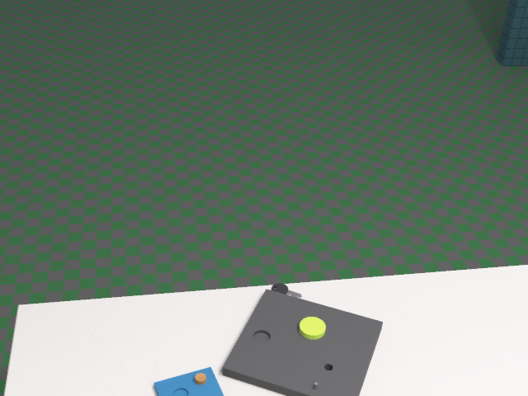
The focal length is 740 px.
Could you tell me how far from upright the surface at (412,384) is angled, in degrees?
90
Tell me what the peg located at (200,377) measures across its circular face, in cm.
1.5
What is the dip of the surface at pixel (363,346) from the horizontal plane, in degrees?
0
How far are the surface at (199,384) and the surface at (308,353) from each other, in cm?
15.4
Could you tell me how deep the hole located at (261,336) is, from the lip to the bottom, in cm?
0.5
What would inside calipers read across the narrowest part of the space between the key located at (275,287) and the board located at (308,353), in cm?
0.7
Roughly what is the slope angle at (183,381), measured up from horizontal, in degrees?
0
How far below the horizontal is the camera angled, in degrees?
35
